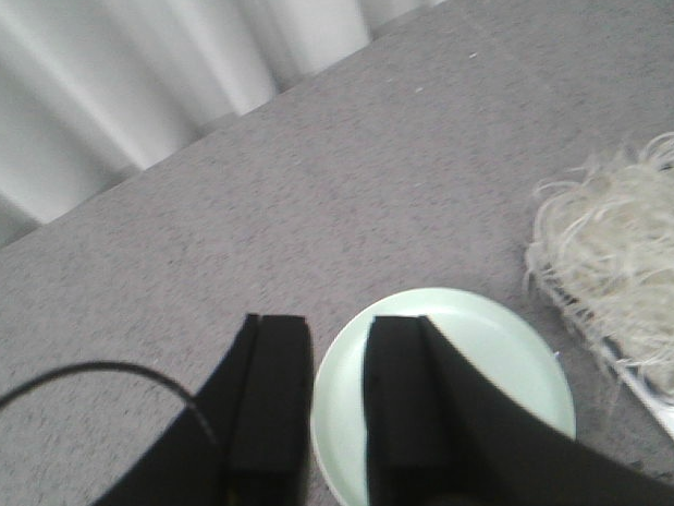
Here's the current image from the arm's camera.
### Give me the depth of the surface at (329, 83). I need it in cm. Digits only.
61.5

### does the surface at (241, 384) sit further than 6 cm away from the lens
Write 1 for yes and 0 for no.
1

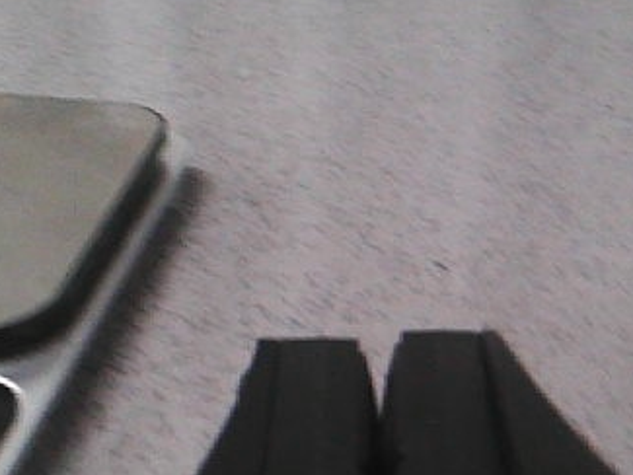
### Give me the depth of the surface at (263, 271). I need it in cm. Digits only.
36.8

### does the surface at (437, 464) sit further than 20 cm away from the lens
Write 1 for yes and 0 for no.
0

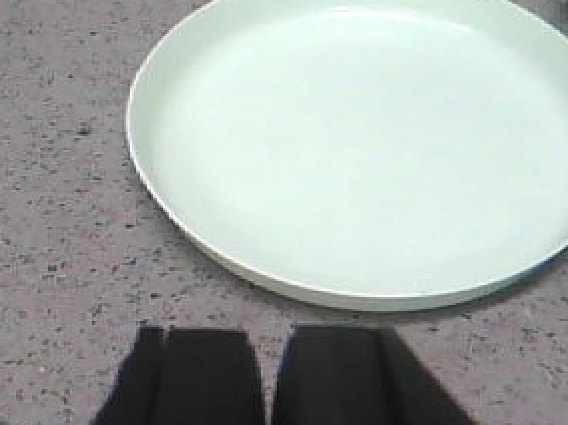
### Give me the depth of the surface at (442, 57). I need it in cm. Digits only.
42.4

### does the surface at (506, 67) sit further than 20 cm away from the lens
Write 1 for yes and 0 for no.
1

